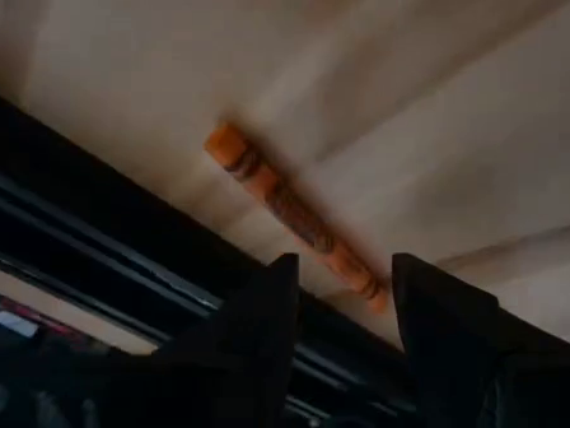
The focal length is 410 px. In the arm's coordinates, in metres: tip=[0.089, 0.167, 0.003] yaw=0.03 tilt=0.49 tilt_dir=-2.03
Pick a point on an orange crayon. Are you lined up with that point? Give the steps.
Orange crayon: at (228, 145)
Spot straight below the gripper: (366, 226)
Error right in the image ≈ -0.035 m
Error up in the image ≈ 0.029 m
Image right, in the arm's axes = (cos(yaw), sin(yaw)) = (cos(0.03), sin(0.03)) = (1.000, 0.030)
Image up, in the arm's axes = (-sin(yaw), cos(yaw)) = (-0.030, 1.000)
Move = error right × image right + error up × image up = -0.035 × (1.000, 0.030) + 0.029 × (-0.030, 1.000) = (-0.036, 0.028) m
Goal = tip + move = (0.089, 0.167) + (-0.036, 0.028) = (0.053, 0.195) m
Distance to move = √((-0.036)² + 0.028²) = 0.046 m
Lined up (within 0.02 m)? 0.046 ≥ 0.02, so no
